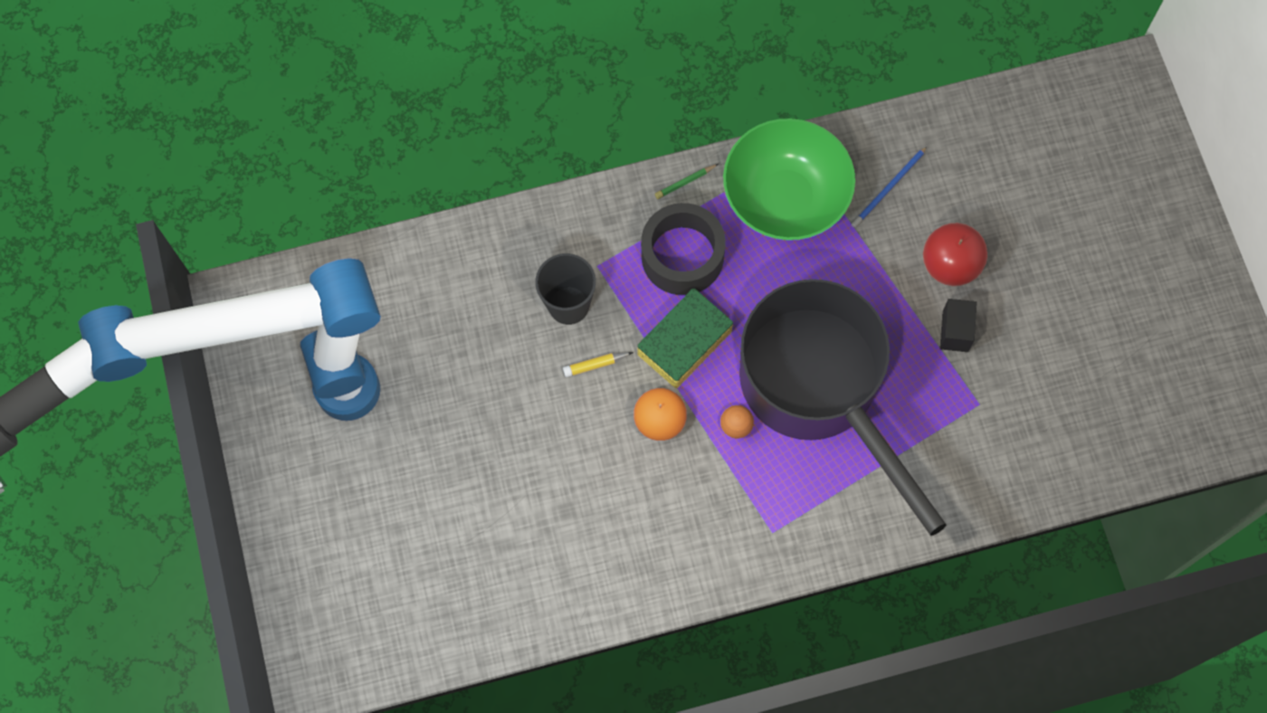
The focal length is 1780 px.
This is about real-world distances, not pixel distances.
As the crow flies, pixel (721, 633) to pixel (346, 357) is 1.17 meters.
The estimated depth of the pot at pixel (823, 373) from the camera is 2.12 meters.
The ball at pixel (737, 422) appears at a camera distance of 2.06 meters.
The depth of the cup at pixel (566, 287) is 2.16 meters.
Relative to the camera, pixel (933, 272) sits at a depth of 2.12 meters.
